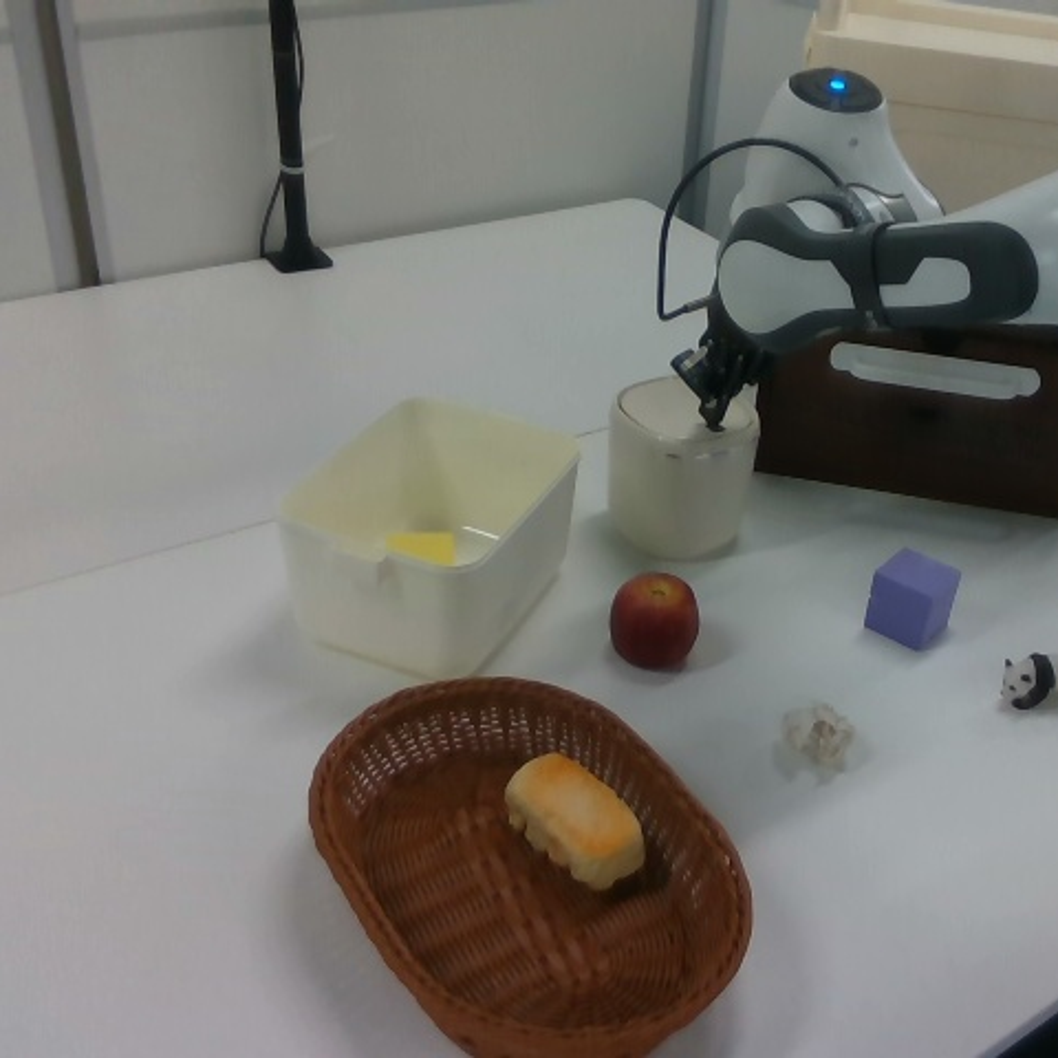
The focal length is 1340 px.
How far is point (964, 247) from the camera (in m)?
0.796
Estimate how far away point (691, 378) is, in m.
1.141
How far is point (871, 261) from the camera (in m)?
0.844
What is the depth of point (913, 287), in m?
0.828
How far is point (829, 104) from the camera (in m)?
0.946
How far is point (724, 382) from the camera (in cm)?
118.0
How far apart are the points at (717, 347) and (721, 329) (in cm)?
1.9
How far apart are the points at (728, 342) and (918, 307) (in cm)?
31.9
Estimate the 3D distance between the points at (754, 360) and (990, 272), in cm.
39.9
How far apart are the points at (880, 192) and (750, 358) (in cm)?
25.4
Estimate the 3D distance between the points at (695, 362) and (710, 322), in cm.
3.7
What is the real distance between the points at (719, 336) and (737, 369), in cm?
5.0
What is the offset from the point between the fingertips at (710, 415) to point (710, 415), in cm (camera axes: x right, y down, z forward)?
-0.1, 0.1, -1.6
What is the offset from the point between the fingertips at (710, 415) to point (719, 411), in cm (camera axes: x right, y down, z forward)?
0.7, -0.2, -2.2
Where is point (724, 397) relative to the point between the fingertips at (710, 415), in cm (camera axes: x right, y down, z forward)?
1.0, -1.2, -4.3
